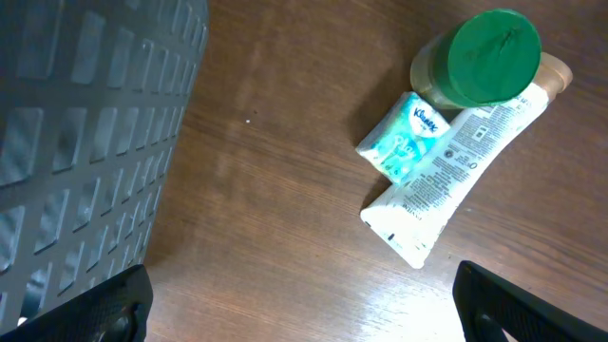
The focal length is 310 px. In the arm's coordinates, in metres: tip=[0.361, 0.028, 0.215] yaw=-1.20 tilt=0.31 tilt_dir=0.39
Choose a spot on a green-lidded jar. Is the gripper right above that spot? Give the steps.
Green-lidded jar: at (484, 52)
Where the gripper would land: (305, 172)
Gap right in the image ≈ 0.125 m
Gap up in the image ≈ 0.101 m
Image right, in the arm's axes = (cos(yaw), sin(yaw)) = (cos(-1.20), sin(-1.20)) = (0.362, -0.932)
Image up, in the arm's axes = (-sin(yaw), cos(yaw)) = (0.932, 0.362)
Move = gap right × image right + gap up × image up = 0.125 × (0.362, -0.932) + 0.101 × (0.932, 0.362) = (0.139, -0.080) m
Goal = tip + move = (0.361, 0.028) + (0.139, -0.080) = (0.500, -0.052) m
Distance to move = √(0.139² + (-0.080)²) = 0.160 m
Lined up (within 0.02 m)? 0.160 ≥ 0.02, so no
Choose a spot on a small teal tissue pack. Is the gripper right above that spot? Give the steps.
Small teal tissue pack: at (409, 141)
Where the gripper would land: (305, 172)
Gap right in the image ≈ 0.094 m
Gap up in the image ≈ 0.035 m
Image right, in the arm's axes = (cos(yaw), sin(yaw)) = (cos(-1.20), sin(-1.20)) = (0.362, -0.932)
Image up, in the arm's axes = (-sin(yaw), cos(yaw)) = (0.932, 0.362)
Move = gap right × image right + gap up × image up = 0.094 × (0.362, -0.932) + 0.035 × (0.932, 0.362) = (0.067, -0.075) m
Goal = tip + move = (0.361, 0.028) + (0.067, -0.075) = (0.428, -0.047) m
Distance to move = √(0.067² + (-0.075)²) = 0.101 m
Lined up (within 0.02 m)? 0.101 ≥ 0.02, so no
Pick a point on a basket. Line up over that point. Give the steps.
Basket: at (85, 142)
Where the gripper would land: (305, 172)
Gap right in the image ≈ -0.093 m
Gap up in the image ≈ 0.039 m
Image right, in the arm's axes = (cos(yaw), sin(yaw)) = (cos(-1.20), sin(-1.20)) = (0.362, -0.932)
Image up, in the arm's axes = (-sin(yaw), cos(yaw)) = (0.932, 0.362)
Move = gap right × image right + gap up × image up = -0.093 × (0.362, -0.932) + 0.039 × (0.932, 0.362) = (0.003, 0.101) m
Goal = tip + move = (0.361, 0.028) + (0.003, 0.101) = (0.364, 0.129) m
Distance to move = √(0.003² + 0.101²) = 0.101 m
Lined up already (within 0.02 m)? 0.101 ≥ 0.02, so no
